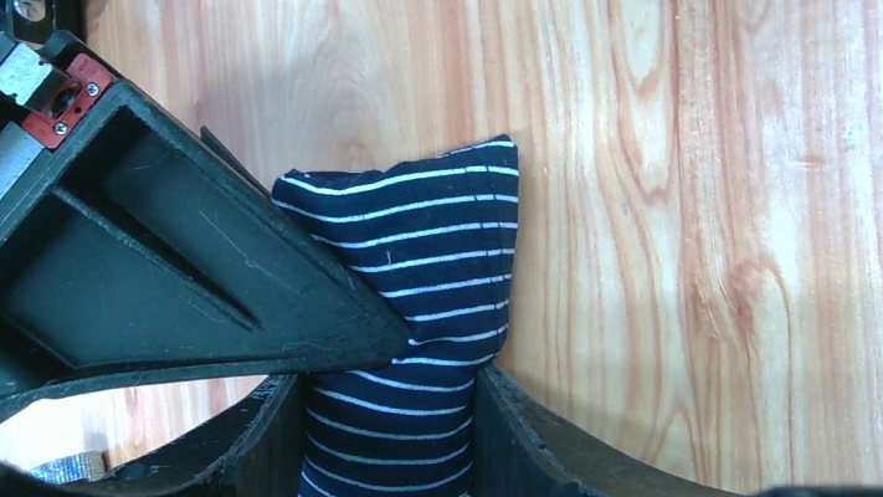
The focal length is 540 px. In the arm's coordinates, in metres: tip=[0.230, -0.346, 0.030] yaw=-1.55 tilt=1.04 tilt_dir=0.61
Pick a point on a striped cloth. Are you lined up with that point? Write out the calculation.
Striped cloth: at (415, 223)
Where the gripper would land if lowered straight down: (434, 357)
Offset right in the picture: about 0.021 m (measured in the arm's xy plane; from this camera angle, the point appears left of the landing spot)
Offset up in the picture: about 0.039 m
Picture right, in the arm's axes = (cos(yaw), sin(yaw)) = (cos(-1.55), sin(-1.55)) = (0.021, -1.000)
Picture up, in the arm's axes = (-sin(yaw), cos(yaw)) = (1.000, 0.021)
Move = offset right * picture right + offset up * picture up = 0.021 * (0.021, -1.000) + 0.039 * (1.000, 0.021) = (0.039, -0.020) m
New position = tip + move = (0.230, -0.346) + (0.039, -0.020) = (0.269, -0.366) m
Distance to move = sqrt(0.039^2 + (-0.020)^2) = 0.044 m
Lined up (within 0.02 m)? 0.044 >= 0.02, so no
